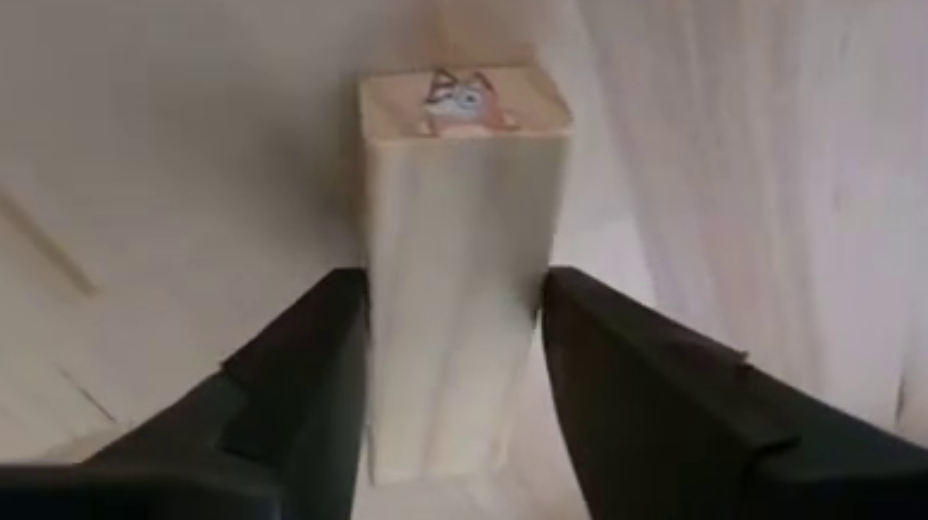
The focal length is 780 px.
> What is the separation between the fingertips and the tan block at (454,275)? A rough figure will do.
approximately 1 centimetre
